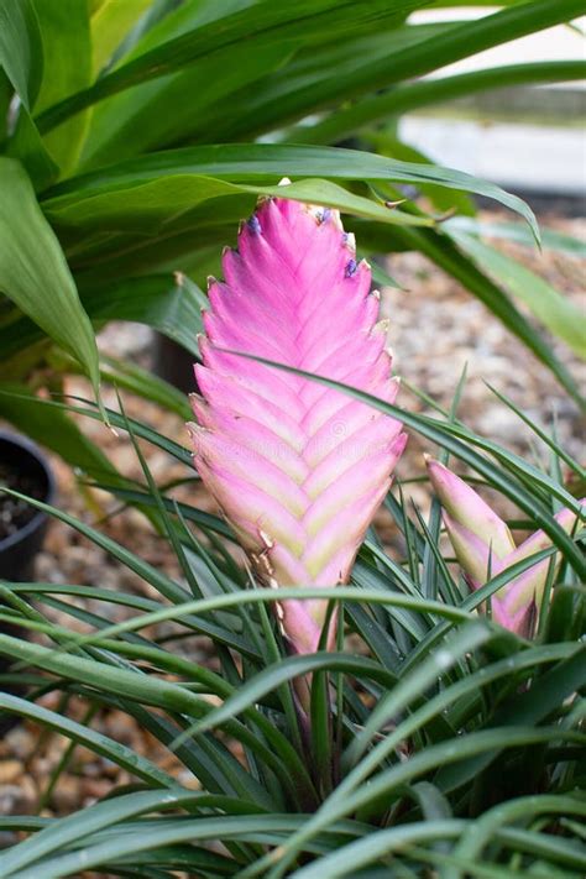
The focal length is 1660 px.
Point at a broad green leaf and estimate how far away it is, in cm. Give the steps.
Pixel: (255, 173)
Endpoints: (47, 195), (518, 199)
Apparent size = sqrt((518 - 47)^2 + (199 - 195)^2) = 471 px
Real size: about 16.0 cm
Distance from the camera = focal length * real size / apparent size = 1660 * 16.0 / 471 = 56.4 cm
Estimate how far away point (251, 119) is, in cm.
67.5
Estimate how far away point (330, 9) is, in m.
0.571
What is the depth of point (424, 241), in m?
0.715
